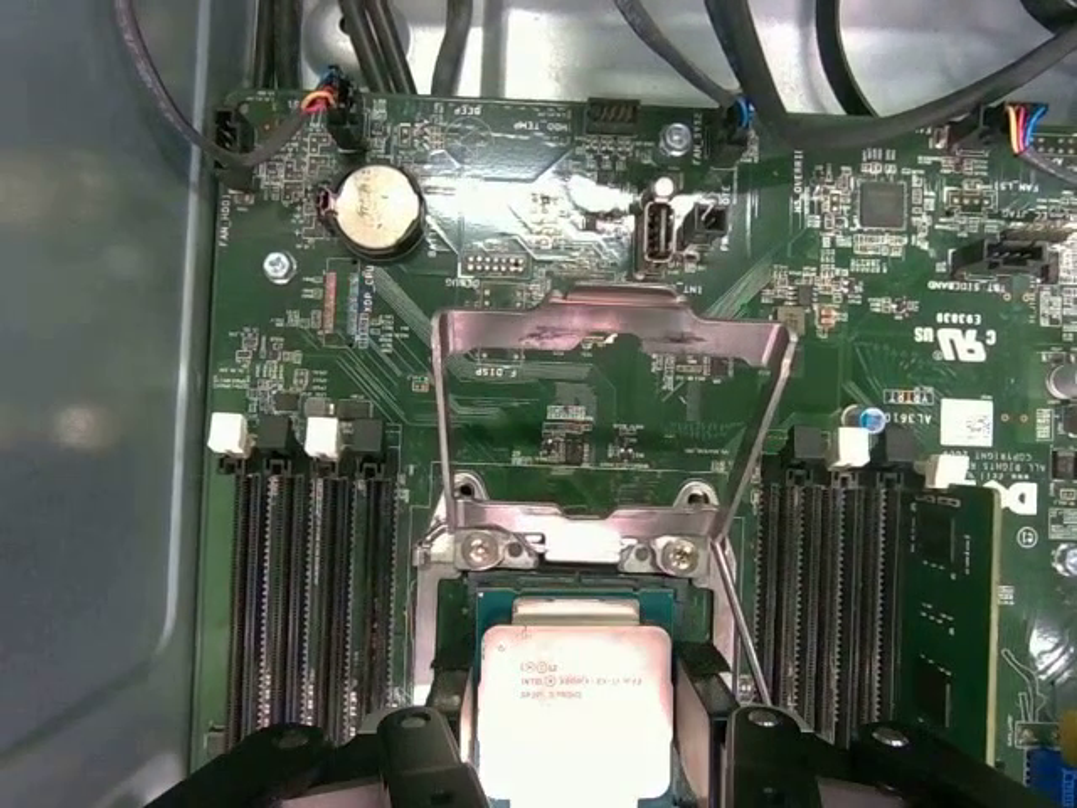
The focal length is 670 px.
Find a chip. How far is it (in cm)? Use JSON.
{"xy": [880, 197], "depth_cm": 16.4}
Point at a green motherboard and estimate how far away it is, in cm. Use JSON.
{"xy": [835, 244], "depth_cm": 16.4}
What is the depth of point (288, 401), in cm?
16.0
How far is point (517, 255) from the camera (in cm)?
16.2
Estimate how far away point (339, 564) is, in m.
0.16
